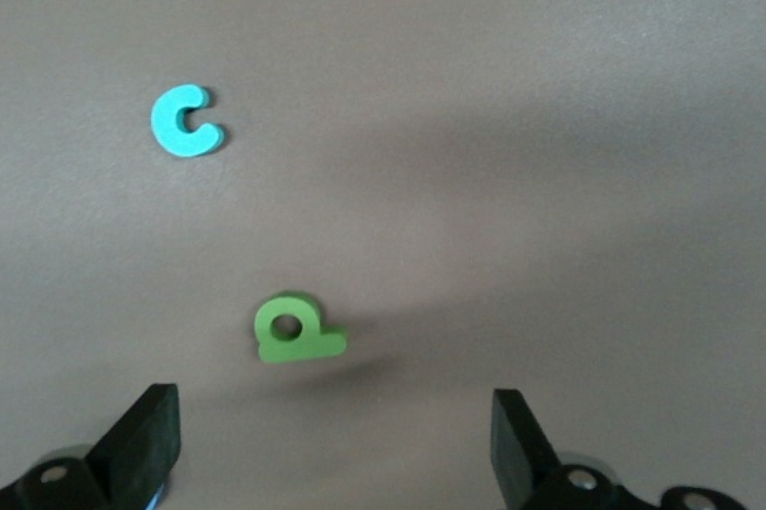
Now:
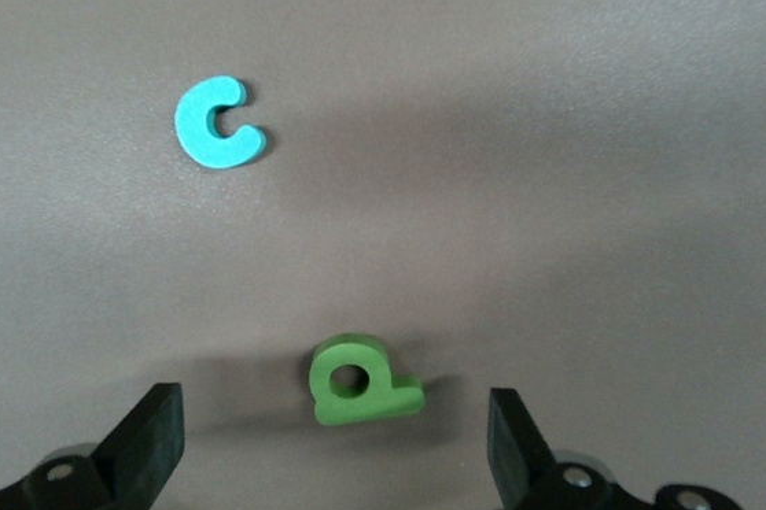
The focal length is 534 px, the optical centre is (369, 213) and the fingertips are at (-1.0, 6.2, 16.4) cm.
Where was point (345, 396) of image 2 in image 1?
[283, 340]
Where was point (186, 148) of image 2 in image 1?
[159, 140]
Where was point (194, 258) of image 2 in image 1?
[165, 228]
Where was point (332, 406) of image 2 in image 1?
[273, 347]
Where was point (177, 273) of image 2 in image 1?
[152, 240]
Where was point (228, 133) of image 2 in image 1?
[193, 129]
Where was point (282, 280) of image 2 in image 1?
[235, 246]
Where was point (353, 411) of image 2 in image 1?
[289, 352]
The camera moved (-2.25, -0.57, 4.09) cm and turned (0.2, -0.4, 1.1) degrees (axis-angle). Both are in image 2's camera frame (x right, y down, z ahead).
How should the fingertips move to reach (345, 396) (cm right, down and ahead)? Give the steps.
Match in image 1: (283, 340)
Lens distortion: small
Without the rotation = (283, 340) rotated by (-0.2, 0.4, -1.1) degrees = (289, 343)
Disparity in x = 289 − 345 = -56 px
Pixels from centre = 289 − 369 = -80 px
Depth = (focal length × move right − pixels from centre × move ahead) / disparity = (534 × (-2.25) − (-80) × 4.09) / (-56) = (-1201.5 − (-327.2)) / (-56) = -874.3 / (-56) = 15.6 cm
Right of the camera = (x − centre x) × depth / focal length = (345 − 369) × 15.6 / 534 = -0.7 cm
Down from the camera = (y − centre y) × depth / focal length = (396 − 213) × 15.6 / 534 = 5.3 cm
Offset = (right, down, depth) − fingertips = (-0.7, 5.3, 15.6) − (-1.0, 6.2, 16.4) = (0.3, -0.9, -0.8) cm
Would the fingertips close on that exact spot? yes
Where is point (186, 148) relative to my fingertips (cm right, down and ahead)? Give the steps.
Match in image 1: (159, 140)
Lens distortion: small
Without the rotation = (159, 140) rotated by (-0.2, 0.4, -1.1) degrees = (162, 146)
Disparity in x = 162 − 186 = -24 px
Pixels from centre = 162 − 369 = -207 px
Depth = (focal length × move right − pixels from centre × move ahead) / disparity = (534 × (-2.25) − (-207) × 4.09) / (-24) = (-1201.5 − (-846.63)) / (-24) = -354.87 / (-24) = 14.8 cm
Right of the camera = (x − centre x) × depth / focal length = (186 − 369) × 14.8 / 534 = -5.1 cm
Down from the camera = (y − centre y) × depth / focal length = (148 − 213) × 14.8 / 534 = -1.8 cm
Offset = (right, down, depth) − fingertips = (-5.1, -1.8, 14.8) − (-1.0, 6.2, 16.4) = (-4.1, -8.0, -1.6) cm
Would the fingertips close on that exact spot? no
